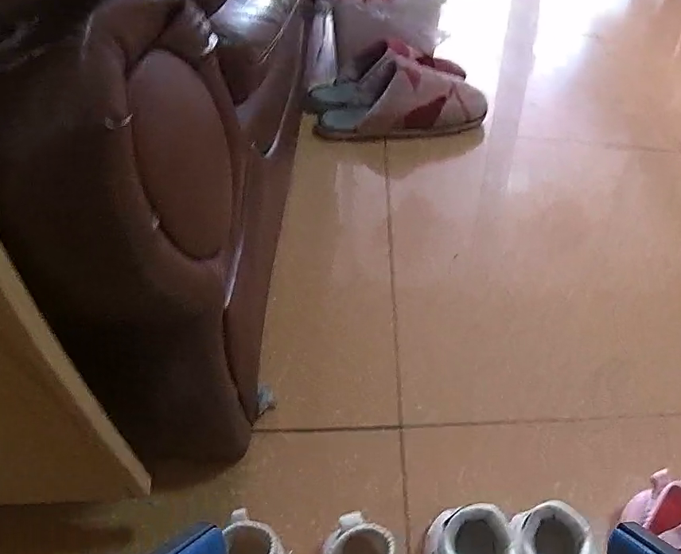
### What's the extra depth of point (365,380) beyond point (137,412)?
I'd say 13.7 cm.

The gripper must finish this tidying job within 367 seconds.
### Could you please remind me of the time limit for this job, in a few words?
367 seconds

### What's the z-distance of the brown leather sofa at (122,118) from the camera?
Close to 25.1 cm.

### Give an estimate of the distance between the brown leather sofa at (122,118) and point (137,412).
approx 24.2 cm

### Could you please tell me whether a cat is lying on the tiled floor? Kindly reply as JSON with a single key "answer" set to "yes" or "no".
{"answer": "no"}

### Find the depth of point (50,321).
About 31.6 cm from the camera.

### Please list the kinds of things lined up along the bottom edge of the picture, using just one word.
Shoes

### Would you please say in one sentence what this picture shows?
A shiny tiled floor with a brown leather sofa on the left, a pair of patterned slippers beside it, and several shoes along the bottom edge.

